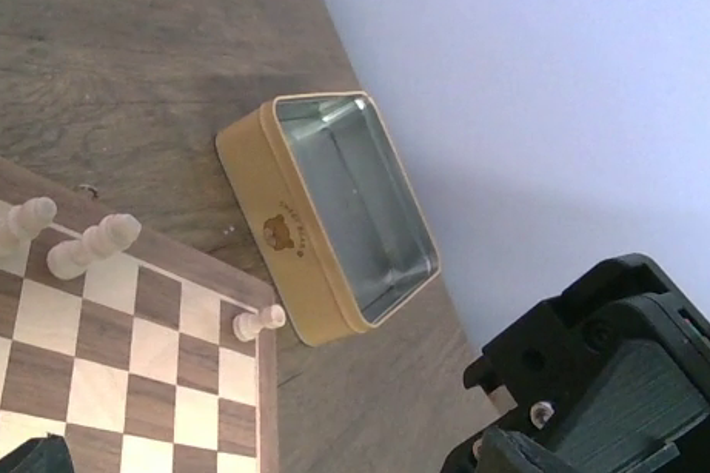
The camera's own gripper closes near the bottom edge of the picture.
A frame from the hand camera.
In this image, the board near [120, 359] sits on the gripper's left.
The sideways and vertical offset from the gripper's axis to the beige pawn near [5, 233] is 11.3 centimetres to the left and 2.8 centimetres down.
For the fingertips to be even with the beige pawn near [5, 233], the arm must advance 16.1 centimetres.
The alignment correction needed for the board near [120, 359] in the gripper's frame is 7.5 centimetres to the left and 10.2 centimetres down.
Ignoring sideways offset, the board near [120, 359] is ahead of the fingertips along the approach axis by 17.5 centimetres.
